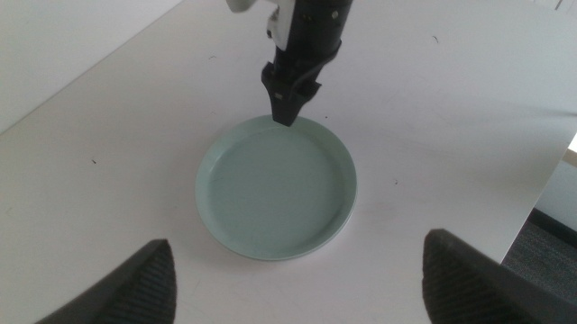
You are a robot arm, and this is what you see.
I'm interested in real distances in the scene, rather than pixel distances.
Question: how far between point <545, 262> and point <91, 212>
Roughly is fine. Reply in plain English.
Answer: Somewhere around 1234 millimetres.

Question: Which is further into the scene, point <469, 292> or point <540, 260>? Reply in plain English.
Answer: Point <540, 260> is deeper.

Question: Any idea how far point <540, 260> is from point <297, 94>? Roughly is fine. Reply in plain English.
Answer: About 1160 millimetres apart.

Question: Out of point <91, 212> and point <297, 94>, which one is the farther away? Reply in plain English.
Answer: Point <91, 212>, by depth.

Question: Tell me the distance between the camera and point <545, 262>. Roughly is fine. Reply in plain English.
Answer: About 1203 millimetres.

